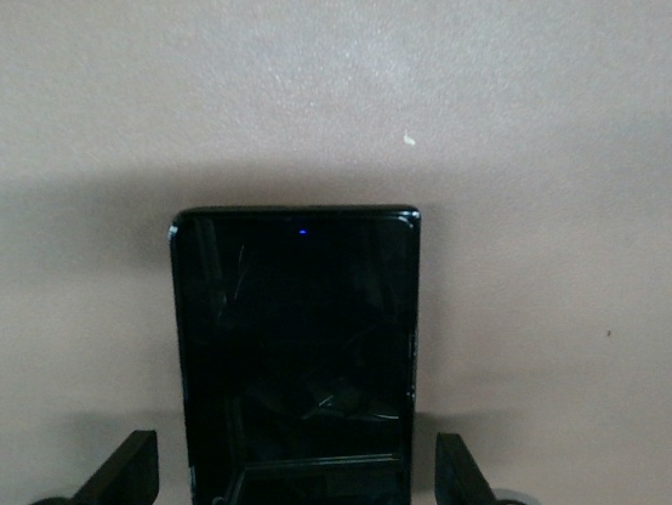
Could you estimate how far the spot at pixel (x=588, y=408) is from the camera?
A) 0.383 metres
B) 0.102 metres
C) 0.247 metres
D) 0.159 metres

D

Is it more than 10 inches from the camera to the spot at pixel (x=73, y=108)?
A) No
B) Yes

A

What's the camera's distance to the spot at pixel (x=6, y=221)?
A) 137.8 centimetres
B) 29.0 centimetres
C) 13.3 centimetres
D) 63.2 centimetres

C

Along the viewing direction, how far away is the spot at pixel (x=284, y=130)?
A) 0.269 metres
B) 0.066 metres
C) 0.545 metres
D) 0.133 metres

D

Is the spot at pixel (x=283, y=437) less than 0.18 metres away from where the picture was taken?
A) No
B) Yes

B

